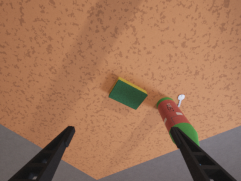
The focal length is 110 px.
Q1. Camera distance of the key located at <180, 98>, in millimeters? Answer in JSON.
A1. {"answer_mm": 379}

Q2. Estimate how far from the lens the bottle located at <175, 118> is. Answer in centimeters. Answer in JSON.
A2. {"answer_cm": 29.1}

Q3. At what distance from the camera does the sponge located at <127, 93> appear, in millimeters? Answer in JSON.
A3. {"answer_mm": 341}

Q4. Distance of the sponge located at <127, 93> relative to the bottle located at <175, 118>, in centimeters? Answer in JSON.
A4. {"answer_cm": 14.8}

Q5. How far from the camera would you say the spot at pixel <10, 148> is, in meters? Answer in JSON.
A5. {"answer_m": 1.729}

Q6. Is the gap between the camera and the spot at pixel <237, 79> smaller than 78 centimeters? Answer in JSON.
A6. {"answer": true}

